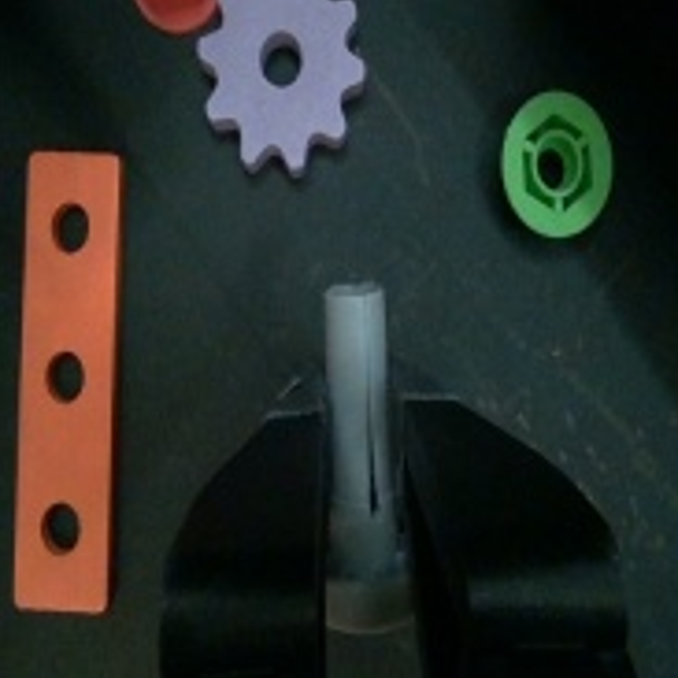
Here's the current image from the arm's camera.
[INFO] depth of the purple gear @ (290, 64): 0.203 meters
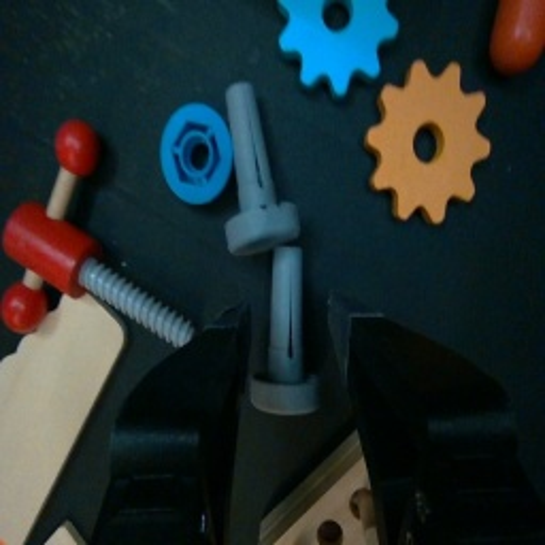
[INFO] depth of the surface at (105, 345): 0.177 meters
